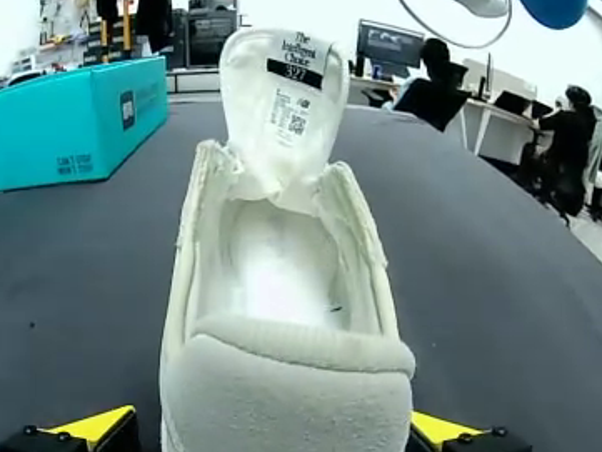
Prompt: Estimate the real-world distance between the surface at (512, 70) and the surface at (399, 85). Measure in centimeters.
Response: ~168 centimetres

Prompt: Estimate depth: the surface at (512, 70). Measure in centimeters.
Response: ~296 centimetres

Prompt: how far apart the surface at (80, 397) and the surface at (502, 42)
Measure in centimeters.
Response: ~398 centimetres

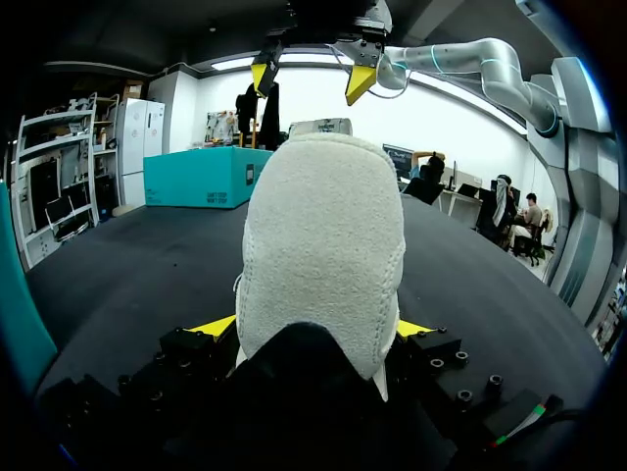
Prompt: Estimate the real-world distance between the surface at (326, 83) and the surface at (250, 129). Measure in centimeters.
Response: ~144 centimetres

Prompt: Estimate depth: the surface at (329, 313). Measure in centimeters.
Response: ~7 centimetres

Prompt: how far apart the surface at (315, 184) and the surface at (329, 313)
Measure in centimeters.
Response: ~4 centimetres

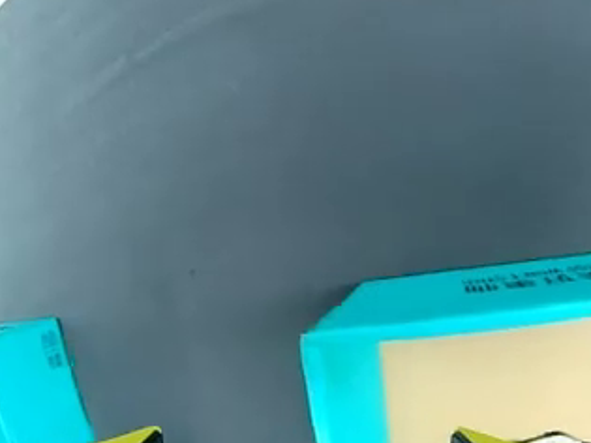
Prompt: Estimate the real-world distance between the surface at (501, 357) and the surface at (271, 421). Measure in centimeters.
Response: ~23 centimetres

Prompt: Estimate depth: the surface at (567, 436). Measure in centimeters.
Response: ~25 centimetres

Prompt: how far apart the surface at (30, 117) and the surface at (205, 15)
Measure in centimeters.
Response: ~33 centimetres

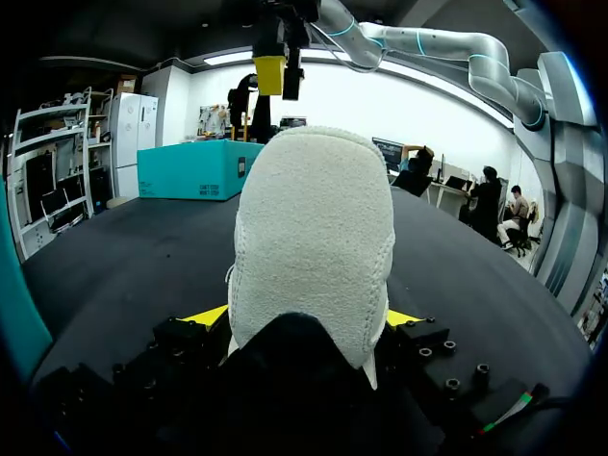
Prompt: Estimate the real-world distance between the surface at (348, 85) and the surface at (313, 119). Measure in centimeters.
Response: ~84 centimetres

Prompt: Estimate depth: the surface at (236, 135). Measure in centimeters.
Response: ~246 centimetres

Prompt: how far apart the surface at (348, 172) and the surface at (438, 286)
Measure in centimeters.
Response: ~20 centimetres

